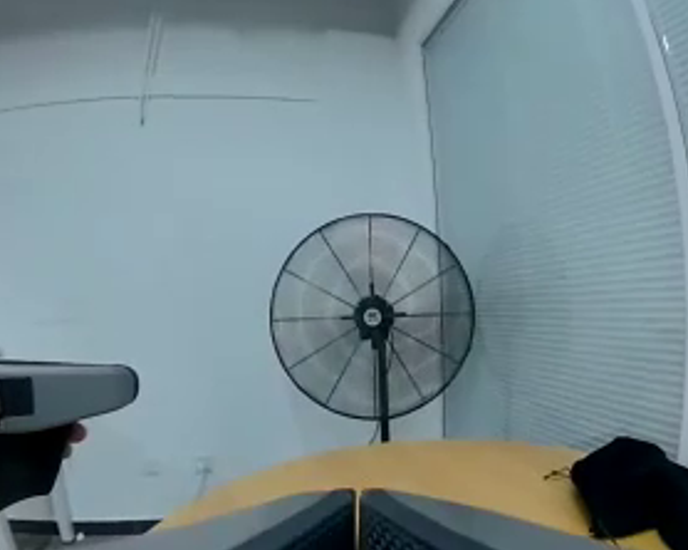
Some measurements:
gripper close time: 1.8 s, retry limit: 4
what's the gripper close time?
The gripper close time is 1.8 s.
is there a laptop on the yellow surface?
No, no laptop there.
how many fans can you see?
There is one fan.
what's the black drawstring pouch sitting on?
A yellow-orange tabletop
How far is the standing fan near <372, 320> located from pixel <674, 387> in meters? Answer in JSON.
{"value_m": 0.95}
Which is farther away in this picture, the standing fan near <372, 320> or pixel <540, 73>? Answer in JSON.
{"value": "standing fan near <372, 320>"}
